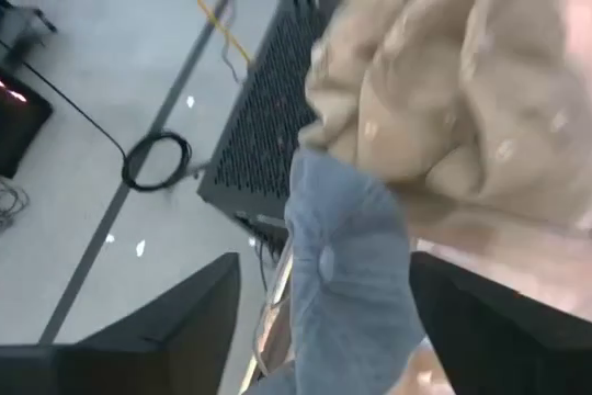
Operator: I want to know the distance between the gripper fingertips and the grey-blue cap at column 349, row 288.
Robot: 0.057 m
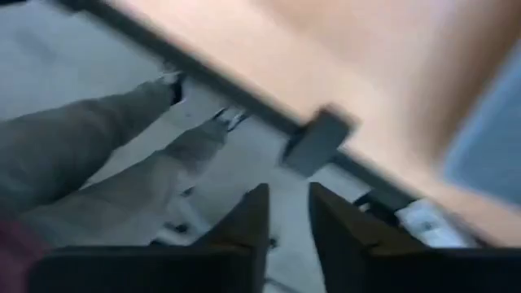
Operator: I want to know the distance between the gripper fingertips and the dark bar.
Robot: 0.078 m
